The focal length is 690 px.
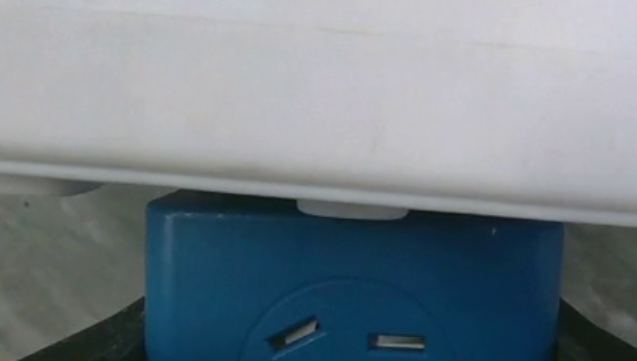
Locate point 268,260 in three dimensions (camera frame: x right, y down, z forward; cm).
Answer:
(-0.7, 1.2, 10.0)

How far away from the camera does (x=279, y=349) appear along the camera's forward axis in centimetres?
10.0

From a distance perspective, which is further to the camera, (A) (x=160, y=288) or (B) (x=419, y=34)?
(A) (x=160, y=288)

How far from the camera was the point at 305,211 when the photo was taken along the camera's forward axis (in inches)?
3.86

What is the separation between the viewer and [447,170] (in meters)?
0.078

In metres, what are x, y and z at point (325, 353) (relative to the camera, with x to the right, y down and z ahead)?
(0.001, 0.025, 0.099)

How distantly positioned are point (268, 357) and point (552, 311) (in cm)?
4.2

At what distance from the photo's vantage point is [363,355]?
9.9cm

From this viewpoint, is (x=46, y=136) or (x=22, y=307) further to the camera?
(x=22, y=307)

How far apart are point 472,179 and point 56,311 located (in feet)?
0.580

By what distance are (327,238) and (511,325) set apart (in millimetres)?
29

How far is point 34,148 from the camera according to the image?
3.36 inches

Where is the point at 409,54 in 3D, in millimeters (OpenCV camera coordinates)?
(11, -14, 79)

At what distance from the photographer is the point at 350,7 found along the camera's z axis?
0.262ft

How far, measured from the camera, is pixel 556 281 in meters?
0.098

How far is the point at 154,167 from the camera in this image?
0.084 meters

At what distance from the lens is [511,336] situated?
0.317ft

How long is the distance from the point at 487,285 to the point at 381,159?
0.099 ft

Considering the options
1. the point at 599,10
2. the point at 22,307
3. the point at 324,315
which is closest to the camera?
the point at 599,10

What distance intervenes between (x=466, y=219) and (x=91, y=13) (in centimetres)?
5.5

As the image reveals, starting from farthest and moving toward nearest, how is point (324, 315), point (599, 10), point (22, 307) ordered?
point (22, 307)
point (324, 315)
point (599, 10)

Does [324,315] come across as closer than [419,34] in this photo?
No

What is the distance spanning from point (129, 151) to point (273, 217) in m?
0.024
